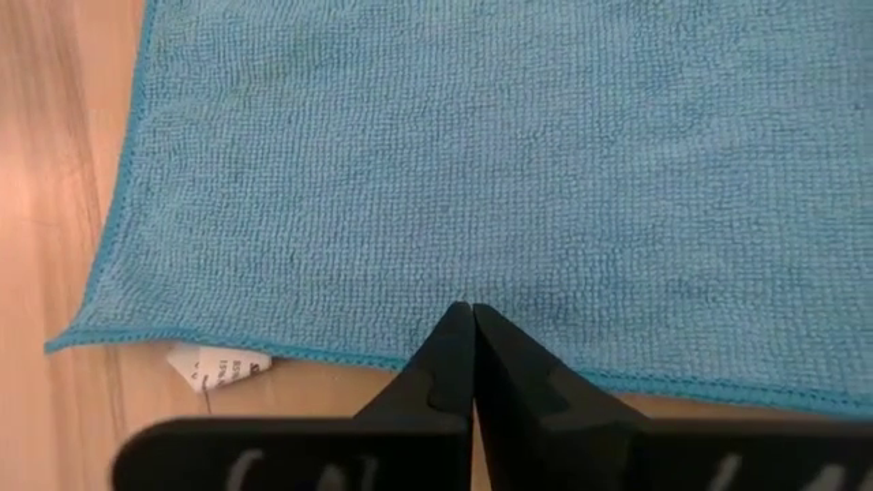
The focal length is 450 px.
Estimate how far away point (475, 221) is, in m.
0.121
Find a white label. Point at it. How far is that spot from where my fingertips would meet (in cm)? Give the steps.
Where the fingertips would meet: at (479, 323), depth ~ 10.9 cm
White label: at (218, 362), depth ~ 12.7 cm
Ahead = object depth - fingertip depth = 12.7 - 10.9 = 1.8 cm
Right of the fingertips ~ -7.3 cm
Down from the fingertips ~ 1.4 cm
Distance = sqrt(ahead**2 + right**2 + down**2) = sqrt(1.8**2 + (-7.3)**2 + 1.4**2) = 7.6 cm
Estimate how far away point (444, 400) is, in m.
0.060
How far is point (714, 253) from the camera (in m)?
0.108
